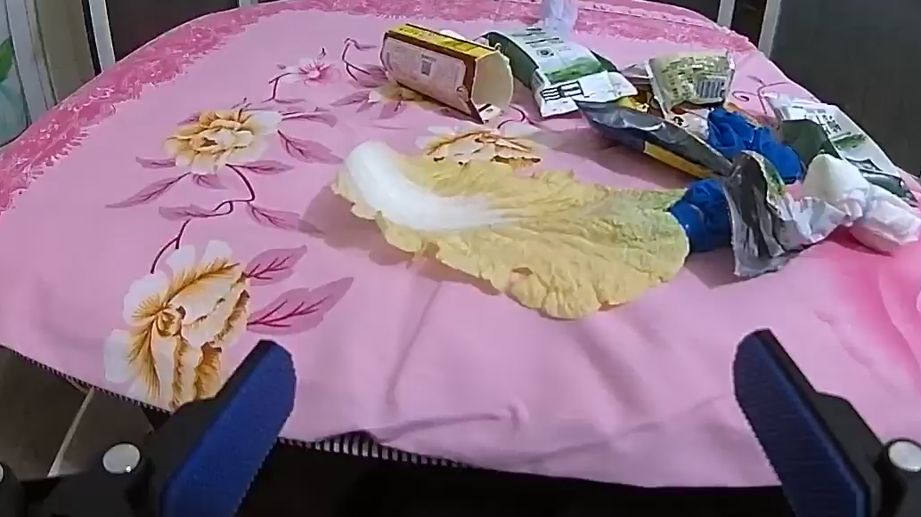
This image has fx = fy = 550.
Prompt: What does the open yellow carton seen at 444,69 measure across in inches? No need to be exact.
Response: 2 in wide.

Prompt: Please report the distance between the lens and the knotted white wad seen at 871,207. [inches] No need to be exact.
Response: 11 in or so.

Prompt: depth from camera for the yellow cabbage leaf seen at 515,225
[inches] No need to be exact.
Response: 11 in, roughly.

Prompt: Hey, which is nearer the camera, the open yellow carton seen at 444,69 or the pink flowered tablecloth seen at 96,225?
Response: The pink flowered tablecloth, it seems.

